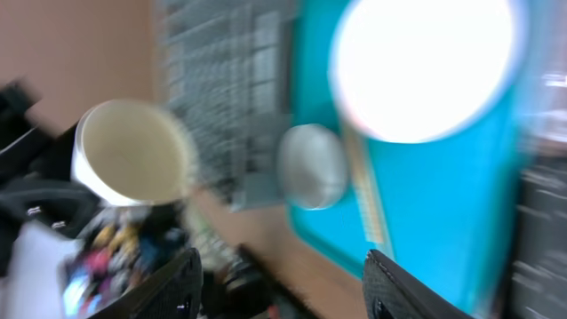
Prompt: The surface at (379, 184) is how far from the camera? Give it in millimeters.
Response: 366

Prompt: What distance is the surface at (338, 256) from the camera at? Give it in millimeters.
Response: 428

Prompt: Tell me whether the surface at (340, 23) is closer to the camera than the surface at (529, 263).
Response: No.

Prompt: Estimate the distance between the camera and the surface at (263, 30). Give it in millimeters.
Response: 443

